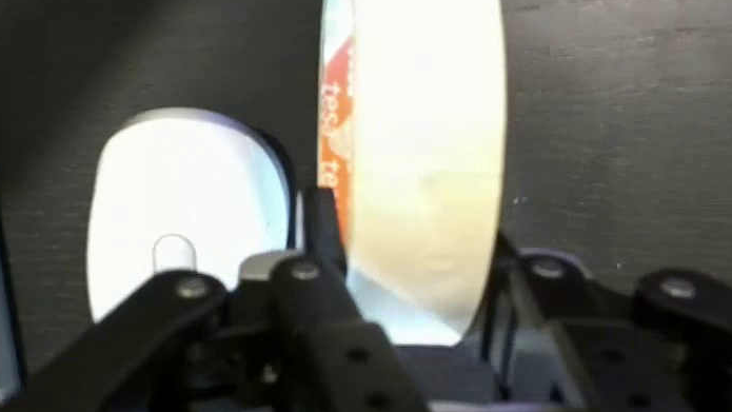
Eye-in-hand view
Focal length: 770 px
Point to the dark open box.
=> not visible
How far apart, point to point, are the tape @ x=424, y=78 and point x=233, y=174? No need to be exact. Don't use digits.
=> nine centimetres
